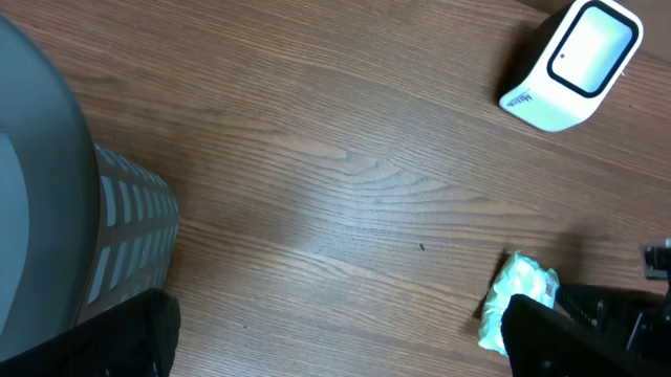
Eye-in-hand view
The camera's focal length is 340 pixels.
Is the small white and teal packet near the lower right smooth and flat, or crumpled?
The packet is crumpled.
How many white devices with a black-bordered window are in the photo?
Just one
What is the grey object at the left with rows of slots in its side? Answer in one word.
Basket
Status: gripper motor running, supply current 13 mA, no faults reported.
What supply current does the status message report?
The reported supply current is 13 mA.
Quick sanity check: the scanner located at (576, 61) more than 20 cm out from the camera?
Yes.
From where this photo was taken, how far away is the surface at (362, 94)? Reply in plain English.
Somewhere near 40.2 cm.
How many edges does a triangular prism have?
Nine edges
